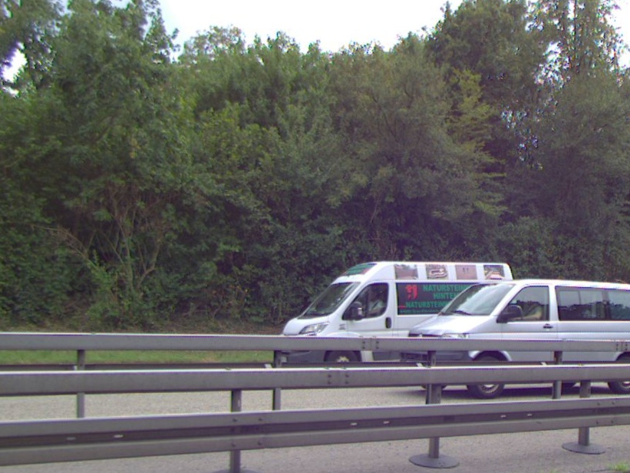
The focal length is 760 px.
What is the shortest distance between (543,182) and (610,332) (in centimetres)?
1885

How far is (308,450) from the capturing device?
24.3ft

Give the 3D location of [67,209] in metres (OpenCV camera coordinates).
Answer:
(-7.91, -0.75, 26.64)

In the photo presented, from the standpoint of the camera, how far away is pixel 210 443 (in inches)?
247

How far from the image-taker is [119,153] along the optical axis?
26834mm

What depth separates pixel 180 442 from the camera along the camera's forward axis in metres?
6.12

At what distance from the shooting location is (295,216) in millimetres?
27059

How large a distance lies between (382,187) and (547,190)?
356 inches

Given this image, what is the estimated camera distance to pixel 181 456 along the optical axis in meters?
7.04

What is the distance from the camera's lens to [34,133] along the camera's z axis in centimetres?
2266

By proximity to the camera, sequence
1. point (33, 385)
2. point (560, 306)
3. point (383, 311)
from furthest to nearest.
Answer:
point (383, 311)
point (560, 306)
point (33, 385)

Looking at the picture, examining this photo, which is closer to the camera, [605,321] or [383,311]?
[605,321]

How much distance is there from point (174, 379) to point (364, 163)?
794 inches

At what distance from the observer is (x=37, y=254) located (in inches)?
880

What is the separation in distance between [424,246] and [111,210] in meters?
10.2

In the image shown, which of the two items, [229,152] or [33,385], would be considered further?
[229,152]

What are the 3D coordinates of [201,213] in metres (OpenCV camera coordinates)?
(-3.32, -0.61, 23.94)

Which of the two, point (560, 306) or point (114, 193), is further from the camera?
point (114, 193)

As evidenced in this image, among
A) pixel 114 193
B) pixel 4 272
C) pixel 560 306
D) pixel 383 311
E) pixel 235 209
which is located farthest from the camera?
pixel 235 209

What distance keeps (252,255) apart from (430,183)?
243 inches

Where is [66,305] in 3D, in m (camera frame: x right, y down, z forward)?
(-6.90, 1.94, 22.71)

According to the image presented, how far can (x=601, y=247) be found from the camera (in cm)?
2987

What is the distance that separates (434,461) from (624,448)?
2.43 meters
